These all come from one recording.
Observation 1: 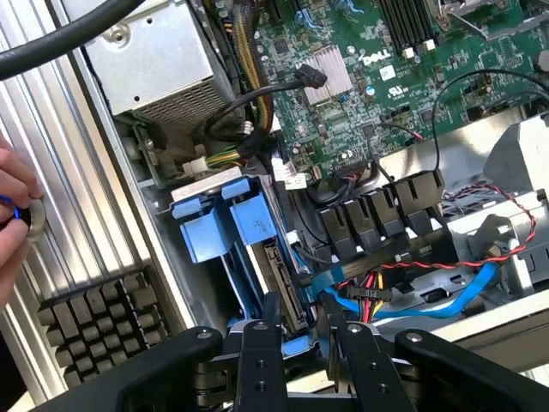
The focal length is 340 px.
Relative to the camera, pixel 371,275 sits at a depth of 17.8 centimetres.
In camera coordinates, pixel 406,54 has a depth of 31.0 centimetres.
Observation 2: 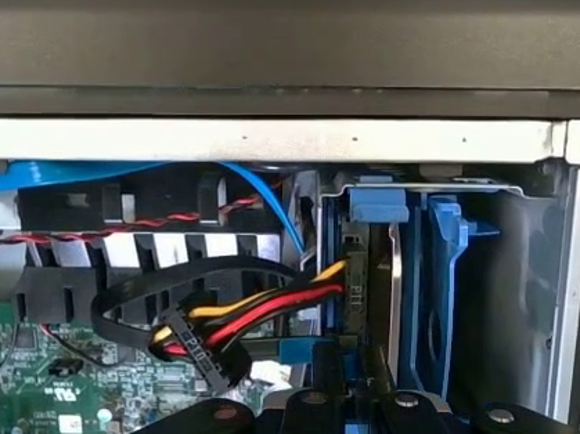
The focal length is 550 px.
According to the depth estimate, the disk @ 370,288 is 16.7 centimetres from the camera.
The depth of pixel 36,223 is 21.8 centimetres.
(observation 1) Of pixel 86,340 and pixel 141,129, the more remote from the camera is pixel 86,340.
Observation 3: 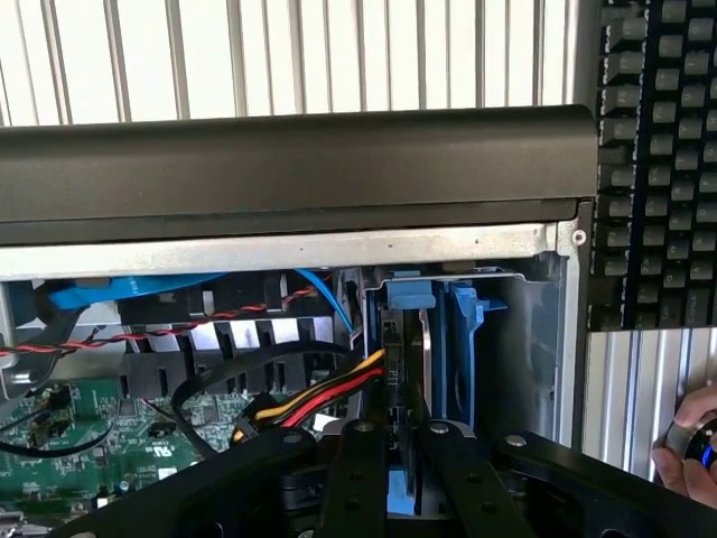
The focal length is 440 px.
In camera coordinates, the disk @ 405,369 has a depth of 17.0 centimetres.
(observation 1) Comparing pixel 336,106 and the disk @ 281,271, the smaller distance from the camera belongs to the disk @ 281,271.
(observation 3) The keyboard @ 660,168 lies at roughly 27.5 centimetres from the camera.
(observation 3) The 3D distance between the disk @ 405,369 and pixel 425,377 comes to 0.8 centimetres.
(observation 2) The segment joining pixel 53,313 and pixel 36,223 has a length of 4.2 centimetres.
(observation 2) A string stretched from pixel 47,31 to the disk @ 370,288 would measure 11.3 centimetres.
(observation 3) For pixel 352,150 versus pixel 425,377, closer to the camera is pixel 352,150.
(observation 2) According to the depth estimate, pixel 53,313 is 23.4 centimetres from the camera.
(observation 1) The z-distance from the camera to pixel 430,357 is 9.6 centimetres.
